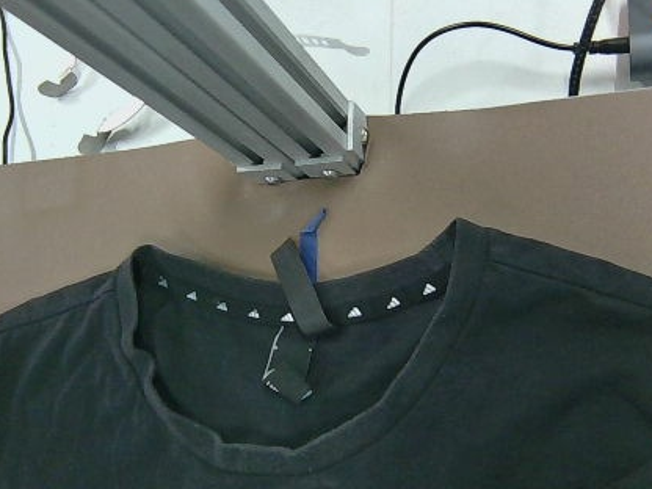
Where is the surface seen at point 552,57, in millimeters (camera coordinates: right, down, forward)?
(145, -120, 463)

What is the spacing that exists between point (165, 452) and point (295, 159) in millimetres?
167

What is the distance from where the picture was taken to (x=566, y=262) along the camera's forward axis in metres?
0.322

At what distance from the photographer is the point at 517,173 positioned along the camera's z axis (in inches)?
13.70

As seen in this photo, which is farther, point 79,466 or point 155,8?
point 79,466

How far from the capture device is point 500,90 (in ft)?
1.544

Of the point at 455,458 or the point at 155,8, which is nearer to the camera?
the point at 155,8

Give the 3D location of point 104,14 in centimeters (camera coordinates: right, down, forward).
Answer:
(-7.2, -7.4, 23.8)

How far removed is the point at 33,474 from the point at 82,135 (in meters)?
0.283

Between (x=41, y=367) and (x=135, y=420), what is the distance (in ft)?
0.245

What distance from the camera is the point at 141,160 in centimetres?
43.2

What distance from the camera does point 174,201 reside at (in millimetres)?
418

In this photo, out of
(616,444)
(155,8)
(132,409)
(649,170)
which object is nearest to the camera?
(155,8)

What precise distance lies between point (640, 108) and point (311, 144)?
15.5 centimetres

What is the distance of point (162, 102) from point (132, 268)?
0.449ft

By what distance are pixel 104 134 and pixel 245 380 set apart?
0.286 m

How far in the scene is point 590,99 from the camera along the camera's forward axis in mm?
343

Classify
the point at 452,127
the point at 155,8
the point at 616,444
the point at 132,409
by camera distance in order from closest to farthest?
1. the point at 155,8
2. the point at 616,444
3. the point at 452,127
4. the point at 132,409

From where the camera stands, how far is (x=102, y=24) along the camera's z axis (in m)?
0.243

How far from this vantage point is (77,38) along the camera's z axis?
0.825 ft

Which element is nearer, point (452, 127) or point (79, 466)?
point (452, 127)

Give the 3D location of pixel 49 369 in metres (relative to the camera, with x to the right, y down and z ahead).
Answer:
(-0.160, 0.072, 0.423)

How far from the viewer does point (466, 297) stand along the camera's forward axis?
33.3cm
